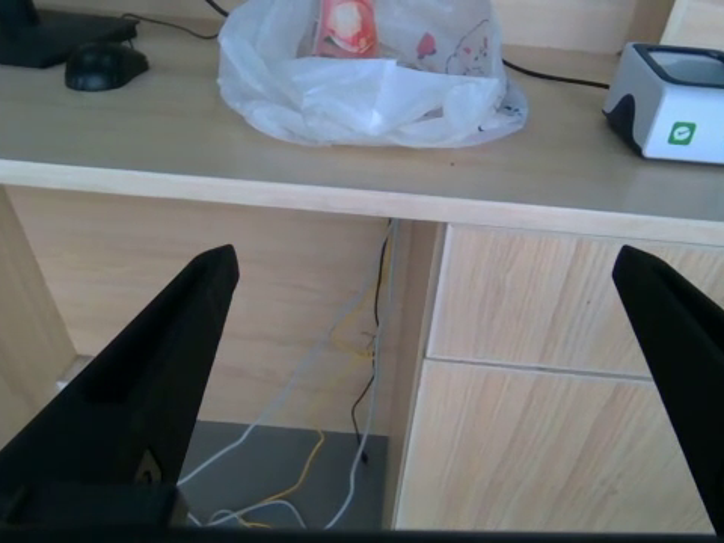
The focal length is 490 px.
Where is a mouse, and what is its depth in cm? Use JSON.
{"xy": [103, 65], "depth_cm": 43.0}
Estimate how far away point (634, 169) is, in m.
0.370
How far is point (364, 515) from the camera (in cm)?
107.6
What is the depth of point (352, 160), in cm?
34.1
